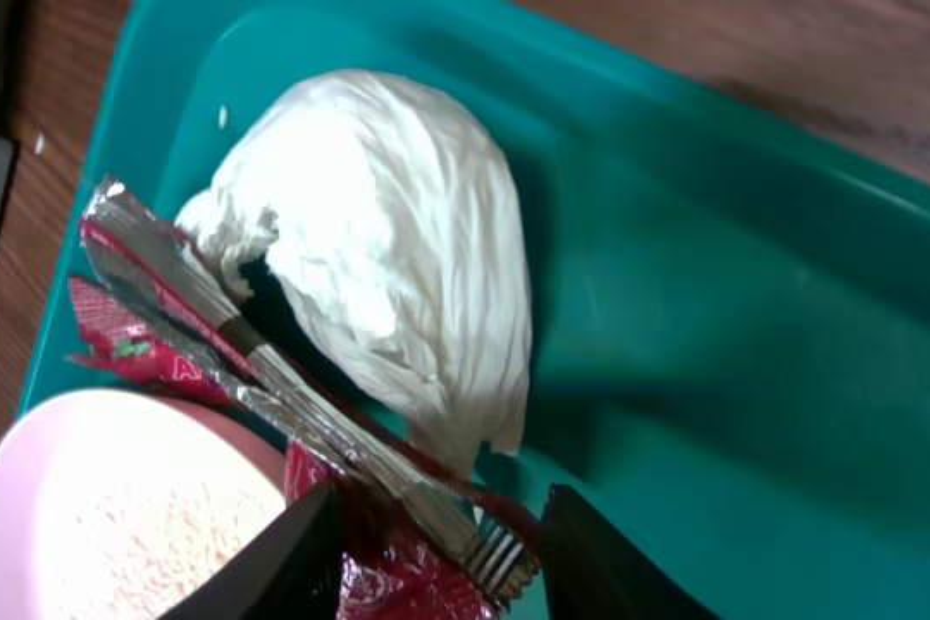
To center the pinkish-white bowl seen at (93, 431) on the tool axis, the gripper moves 0.109 metres left and 0.036 metres down.
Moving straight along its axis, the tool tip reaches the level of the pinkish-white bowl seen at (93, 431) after 0.069 metres.
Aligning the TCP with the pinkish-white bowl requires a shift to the left.
